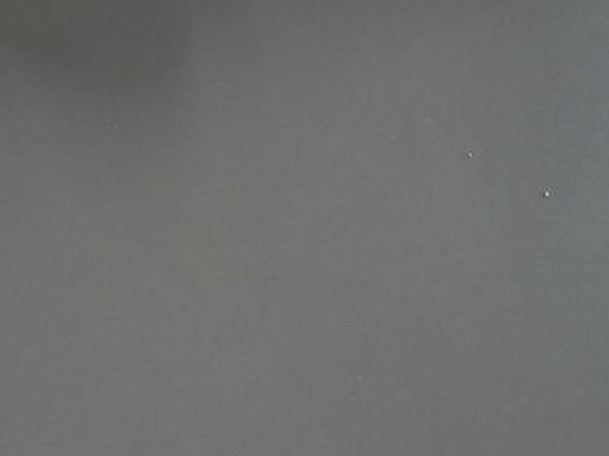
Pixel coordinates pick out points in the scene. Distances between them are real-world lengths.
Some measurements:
straight-line distance the spot at [239, 304] to the spot at [52, 290] = 0.091 m
the spot at [52, 290] observed depth = 0.381 m
the spot at [165, 300] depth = 0.380 m
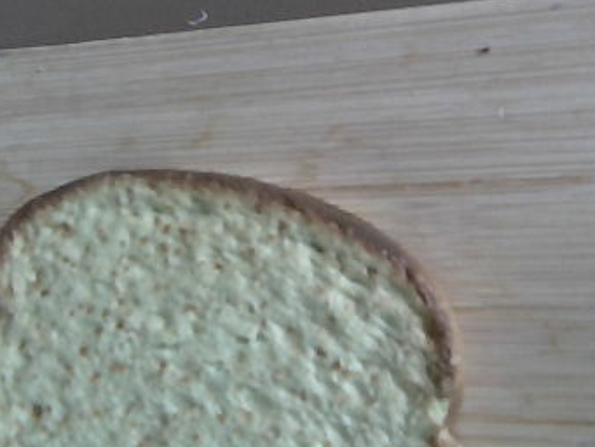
straight-line distance the spot at [309, 130] to the spot at [39, 25] = 0.089 m
the spot at [39, 25] observed depth = 0.217 m
the spot at [409, 103] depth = 0.171 m
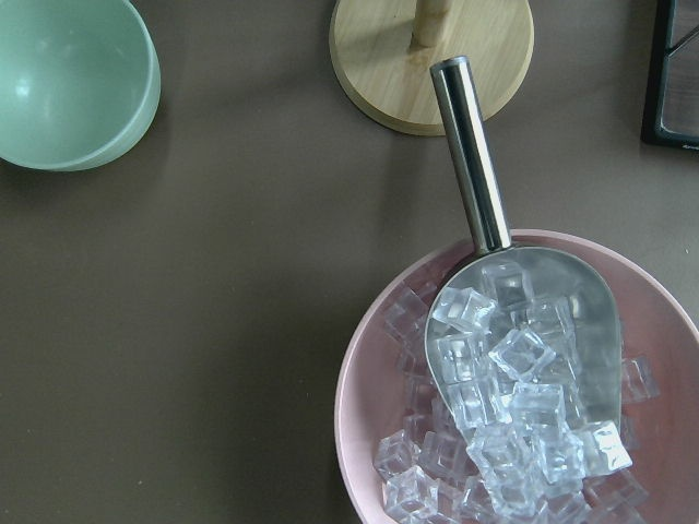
straight-line distance the spot at [364, 473] to the spot at [560, 383] = 0.118 m
the spot at [44, 304] observed depth = 0.377 m
the spot at [60, 447] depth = 0.366 m
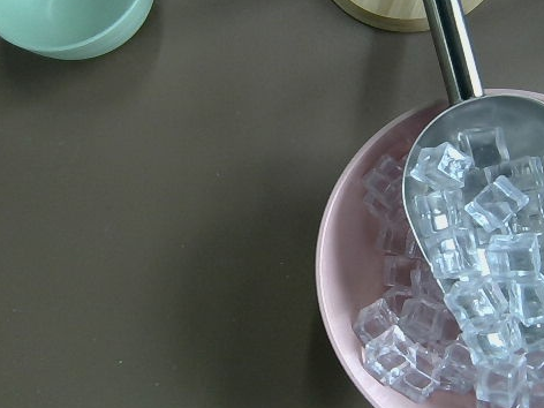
straight-line distance the spot at [361, 385] to the spot at [353, 213] = 0.103 m
the spot at [454, 30] observed depth = 0.271 m
the spot at [1, 385] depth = 0.407 m
